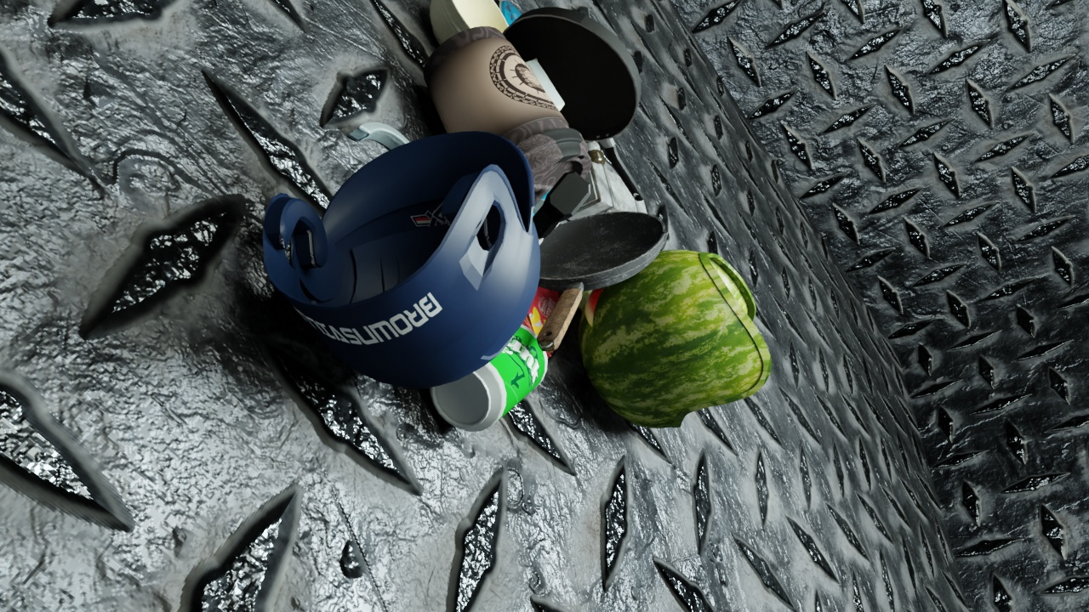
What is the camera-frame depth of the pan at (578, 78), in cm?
118.0
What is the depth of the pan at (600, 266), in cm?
98.8
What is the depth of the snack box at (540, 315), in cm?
107.2
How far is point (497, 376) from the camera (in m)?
0.814
